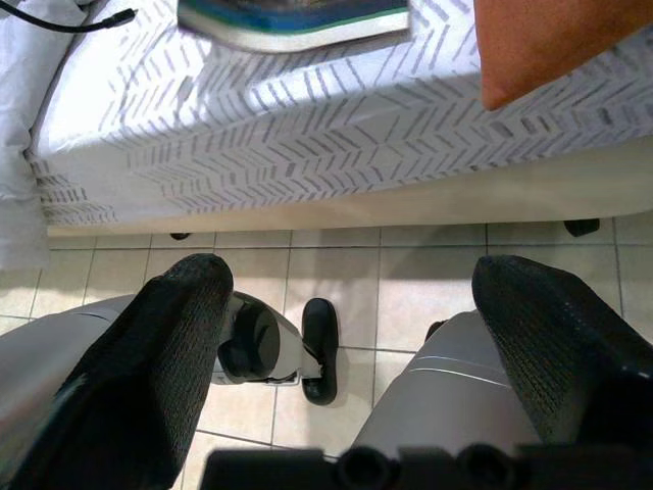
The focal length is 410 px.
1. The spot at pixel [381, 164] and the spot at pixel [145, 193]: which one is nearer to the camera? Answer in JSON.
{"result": "spot at pixel [381, 164]"}
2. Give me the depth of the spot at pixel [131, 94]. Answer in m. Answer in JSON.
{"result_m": 0.426}
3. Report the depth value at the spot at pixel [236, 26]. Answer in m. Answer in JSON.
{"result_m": 0.353}
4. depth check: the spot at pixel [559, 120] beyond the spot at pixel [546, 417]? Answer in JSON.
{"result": true}
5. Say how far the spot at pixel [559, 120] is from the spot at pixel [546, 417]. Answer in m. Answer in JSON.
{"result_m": 0.350}
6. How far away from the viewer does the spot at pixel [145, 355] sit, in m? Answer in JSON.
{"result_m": 0.061}
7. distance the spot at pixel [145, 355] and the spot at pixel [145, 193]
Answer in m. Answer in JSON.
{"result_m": 0.565}
